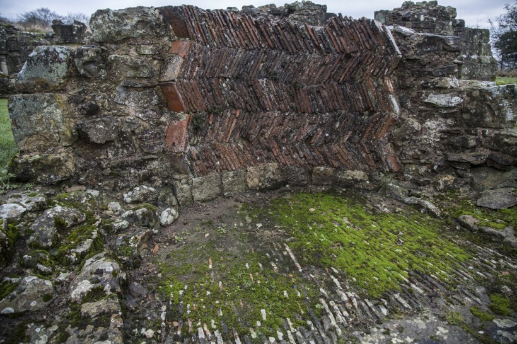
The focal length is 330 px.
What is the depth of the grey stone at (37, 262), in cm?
249.4
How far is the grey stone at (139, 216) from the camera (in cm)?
342.4
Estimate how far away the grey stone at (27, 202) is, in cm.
288.5
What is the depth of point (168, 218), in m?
3.684
